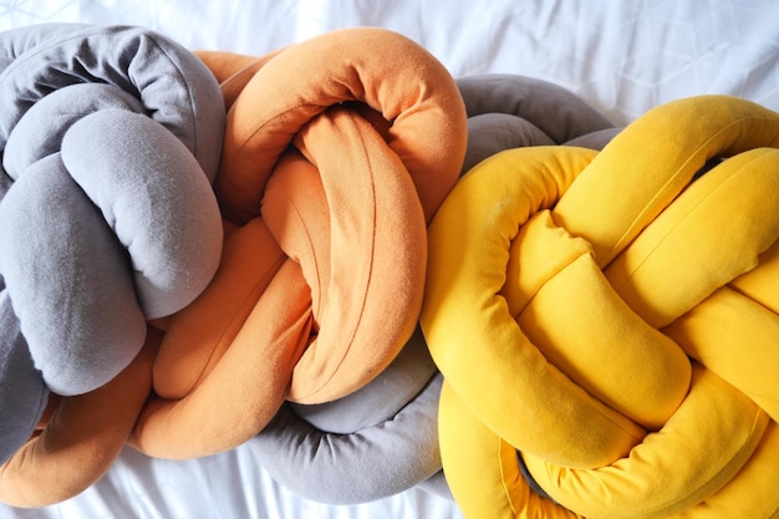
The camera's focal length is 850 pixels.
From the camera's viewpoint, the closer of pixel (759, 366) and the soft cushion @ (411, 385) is pixel (759, 366).
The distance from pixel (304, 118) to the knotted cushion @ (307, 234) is sixty-seven millimetres.
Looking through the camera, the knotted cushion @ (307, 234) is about four hundred seventy-six millimetres away.
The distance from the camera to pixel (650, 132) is four hundred sixty-three millimetres.
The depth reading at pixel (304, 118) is four hundred eighty-five millimetres.
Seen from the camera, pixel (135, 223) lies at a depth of four hundred thirty-four millimetres.
